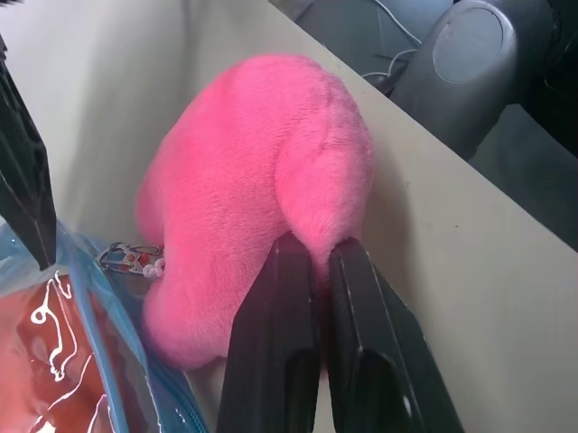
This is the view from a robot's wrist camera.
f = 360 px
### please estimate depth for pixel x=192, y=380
Roughly 13.5 centimeters.

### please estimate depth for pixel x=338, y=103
Roughly 9.2 centimeters.

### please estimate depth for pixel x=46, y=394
Roughly 11.9 centimeters.

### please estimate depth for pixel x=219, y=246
Roughly 9.6 centimeters.

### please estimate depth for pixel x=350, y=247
Roughly 7.5 centimeters.

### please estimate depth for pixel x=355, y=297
Roughly 6.6 centimeters.

